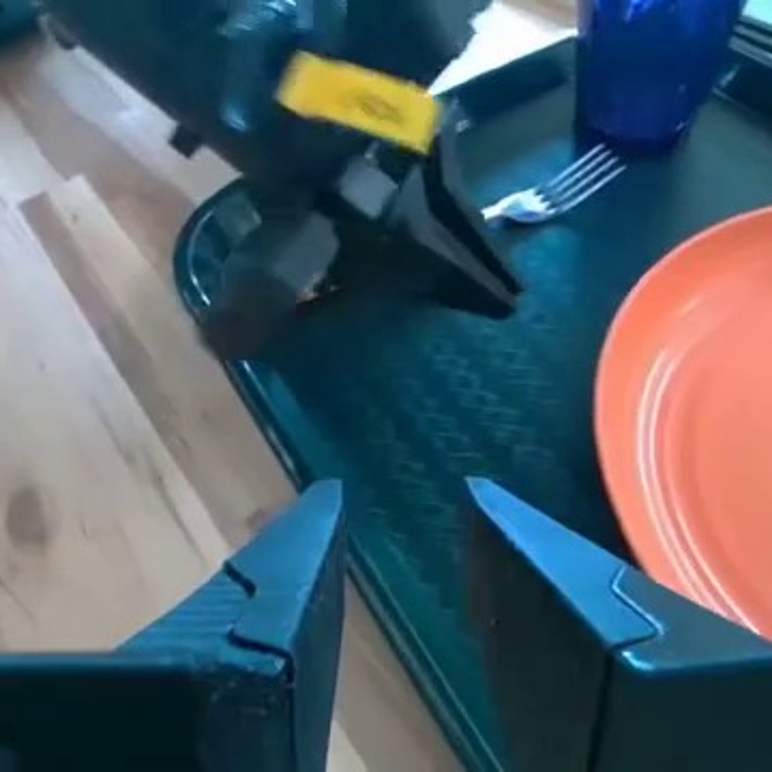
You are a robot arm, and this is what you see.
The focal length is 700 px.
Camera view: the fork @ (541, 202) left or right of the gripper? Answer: right
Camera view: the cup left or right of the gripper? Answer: right
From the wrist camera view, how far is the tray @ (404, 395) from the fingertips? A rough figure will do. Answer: about 20cm
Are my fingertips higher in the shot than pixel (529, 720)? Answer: yes
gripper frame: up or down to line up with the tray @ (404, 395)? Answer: down
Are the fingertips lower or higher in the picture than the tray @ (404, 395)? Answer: lower
